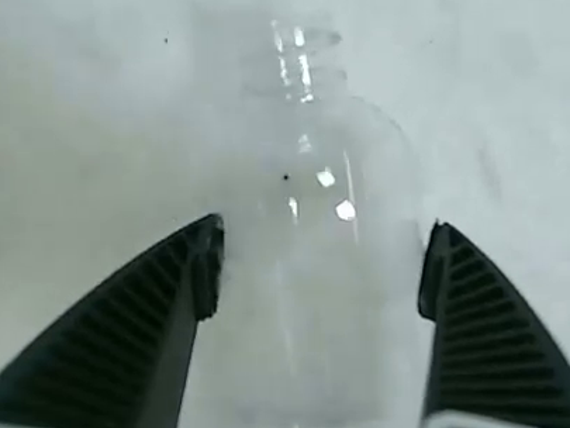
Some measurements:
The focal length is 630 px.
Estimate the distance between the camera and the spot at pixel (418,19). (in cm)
Approximately 14.4 cm.
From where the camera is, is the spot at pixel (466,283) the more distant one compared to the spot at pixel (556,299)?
No.
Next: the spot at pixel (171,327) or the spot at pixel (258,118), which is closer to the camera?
The spot at pixel (171,327).
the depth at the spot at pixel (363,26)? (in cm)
Approximately 14.5 cm.
